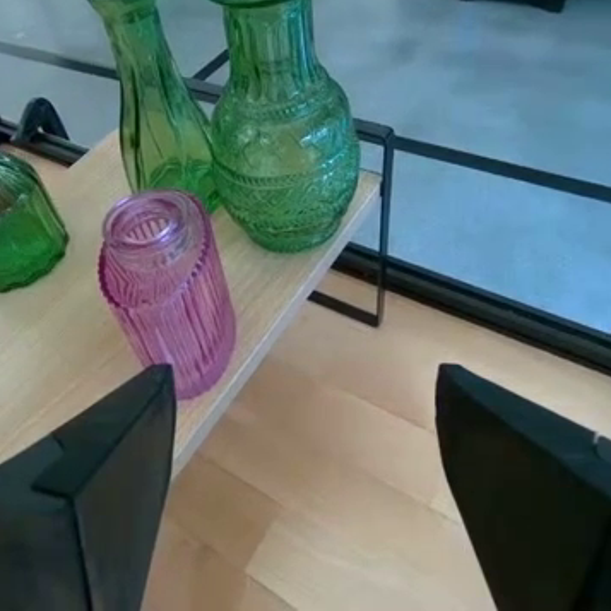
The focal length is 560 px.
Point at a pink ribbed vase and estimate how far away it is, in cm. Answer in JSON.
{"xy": [160, 266], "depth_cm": 20.7}
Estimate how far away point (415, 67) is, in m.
2.217
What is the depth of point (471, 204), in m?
1.686
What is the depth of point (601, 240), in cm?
152.4
